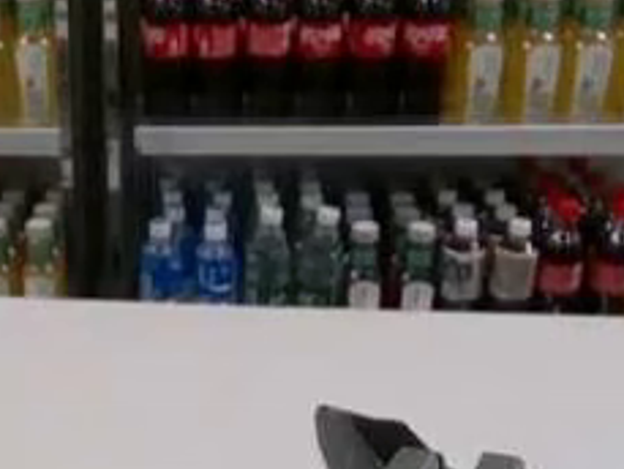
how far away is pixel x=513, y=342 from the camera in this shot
The depth is 0.579 m.
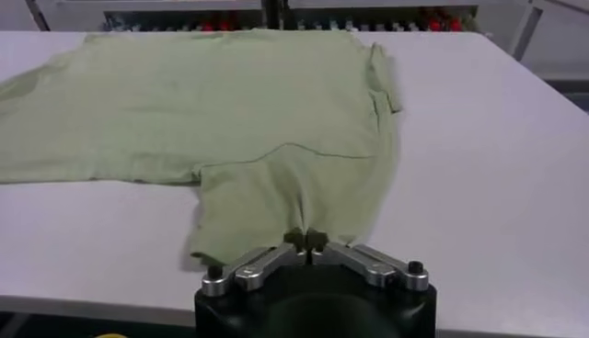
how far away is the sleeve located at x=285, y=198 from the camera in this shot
The depth is 0.265 m.
